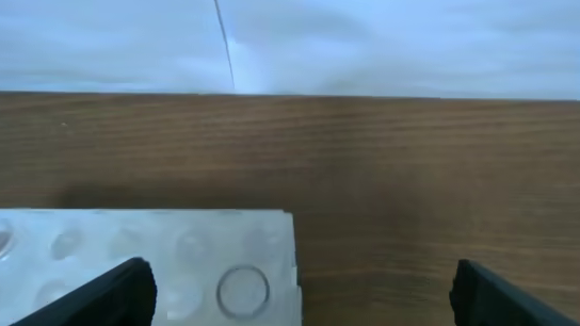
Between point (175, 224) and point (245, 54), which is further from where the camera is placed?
point (245, 54)

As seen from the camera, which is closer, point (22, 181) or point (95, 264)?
point (95, 264)

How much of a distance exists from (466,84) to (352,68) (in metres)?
0.104

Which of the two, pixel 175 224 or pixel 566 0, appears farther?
pixel 566 0

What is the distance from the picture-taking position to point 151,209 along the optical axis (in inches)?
10.60

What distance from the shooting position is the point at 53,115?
321 millimetres

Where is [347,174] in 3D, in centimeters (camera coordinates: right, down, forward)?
(4.6, 0.9, 28.0)

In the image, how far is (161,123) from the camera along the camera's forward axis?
1.026 feet

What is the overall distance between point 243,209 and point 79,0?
189mm

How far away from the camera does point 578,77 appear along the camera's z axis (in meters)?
0.289

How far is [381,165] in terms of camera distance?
283mm

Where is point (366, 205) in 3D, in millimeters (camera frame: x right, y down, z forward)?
(59, 32, 265)

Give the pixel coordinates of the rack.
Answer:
[123, 257]

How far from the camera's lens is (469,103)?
31.5cm

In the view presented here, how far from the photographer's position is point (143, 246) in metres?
0.160

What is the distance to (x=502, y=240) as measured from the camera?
0.246 meters

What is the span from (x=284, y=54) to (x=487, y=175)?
7.57 inches

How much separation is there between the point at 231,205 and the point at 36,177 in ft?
0.533
